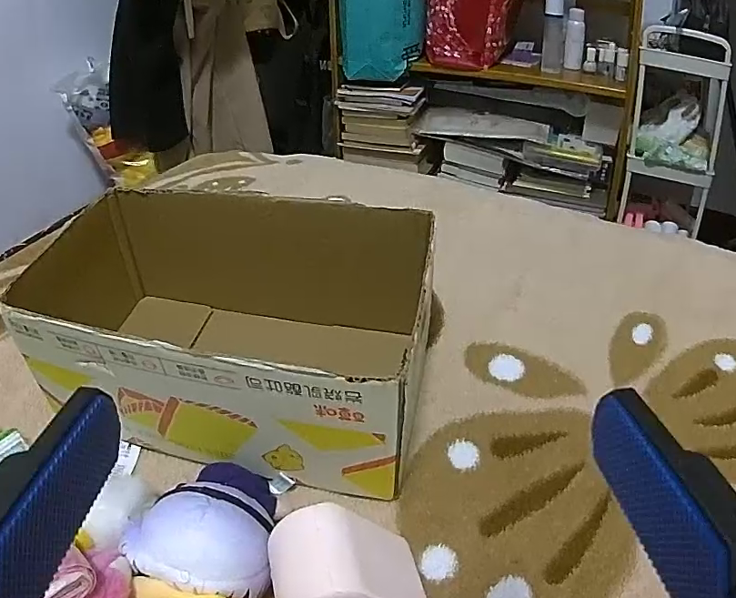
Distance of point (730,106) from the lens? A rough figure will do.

1107 mm

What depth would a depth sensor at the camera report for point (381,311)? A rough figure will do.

412 mm

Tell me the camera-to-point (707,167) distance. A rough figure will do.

971 mm

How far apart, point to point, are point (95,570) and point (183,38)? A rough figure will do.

1174 mm

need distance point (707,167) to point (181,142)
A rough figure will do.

1185 mm

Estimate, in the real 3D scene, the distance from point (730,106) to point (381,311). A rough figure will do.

1214 mm

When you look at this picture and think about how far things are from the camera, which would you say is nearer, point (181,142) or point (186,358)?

Point (186,358)

